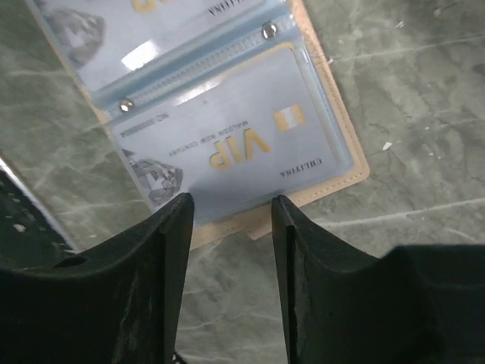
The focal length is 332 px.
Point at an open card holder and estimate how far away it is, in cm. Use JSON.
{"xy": [223, 104], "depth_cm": 13.9}
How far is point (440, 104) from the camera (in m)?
0.146
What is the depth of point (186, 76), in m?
0.140
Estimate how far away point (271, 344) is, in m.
0.194
